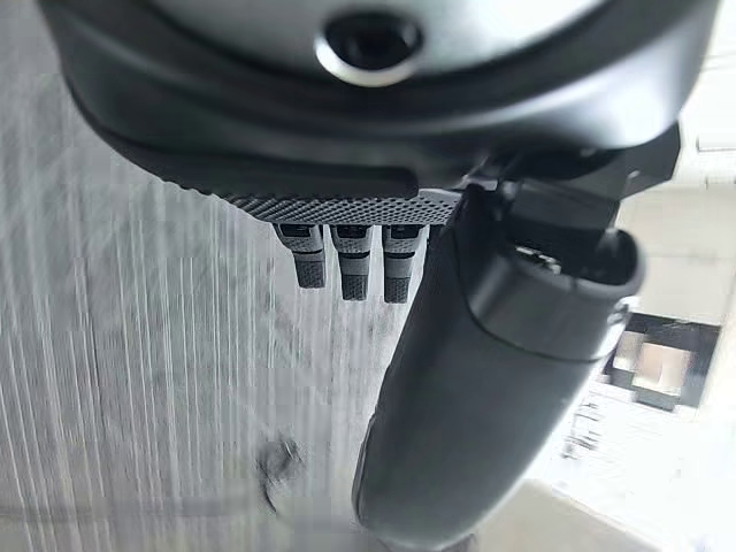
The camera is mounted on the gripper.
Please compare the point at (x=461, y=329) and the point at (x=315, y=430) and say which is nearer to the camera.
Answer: The point at (x=461, y=329)
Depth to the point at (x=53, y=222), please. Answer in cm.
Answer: Approximately 46.2 cm
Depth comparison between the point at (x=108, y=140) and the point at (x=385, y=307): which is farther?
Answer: The point at (x=385, y=307)
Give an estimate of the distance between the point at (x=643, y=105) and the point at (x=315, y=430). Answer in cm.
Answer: Approximately 91.1 cm
